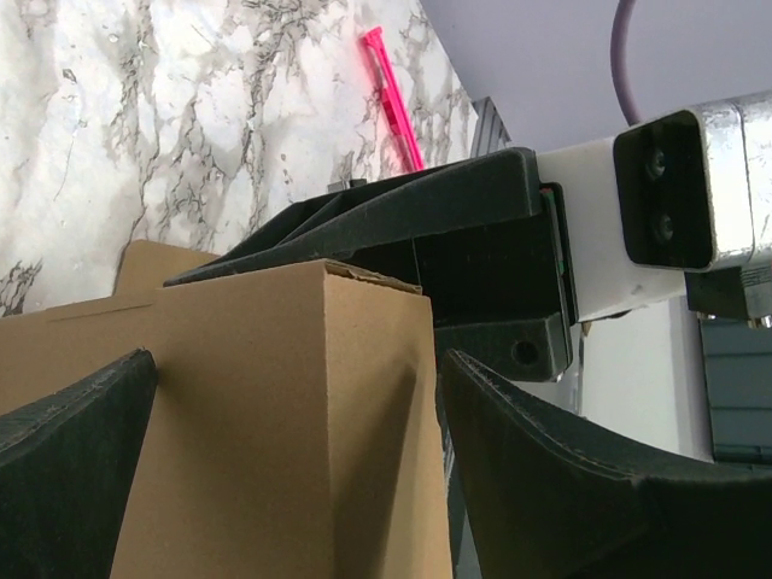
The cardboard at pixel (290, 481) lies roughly 4cm from the fingertips.
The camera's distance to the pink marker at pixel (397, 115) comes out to 54cm.
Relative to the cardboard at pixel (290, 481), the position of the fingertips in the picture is higher.
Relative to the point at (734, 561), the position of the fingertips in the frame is higher.
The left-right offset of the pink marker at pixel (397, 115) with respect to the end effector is 9cm to the right.
